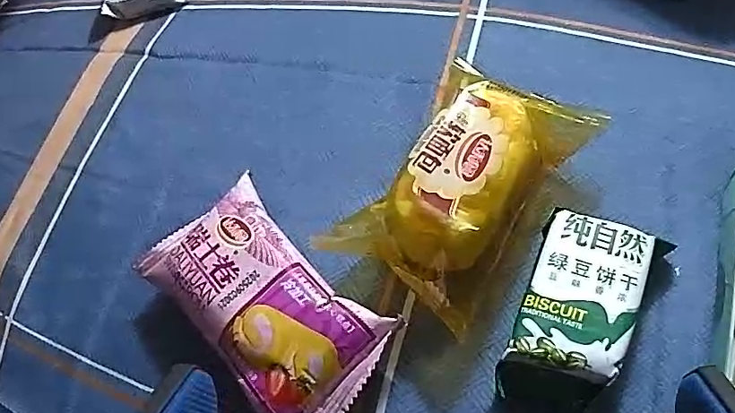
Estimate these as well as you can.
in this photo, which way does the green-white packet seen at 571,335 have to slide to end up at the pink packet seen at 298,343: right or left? left
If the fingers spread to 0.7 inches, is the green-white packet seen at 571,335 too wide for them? Yep.
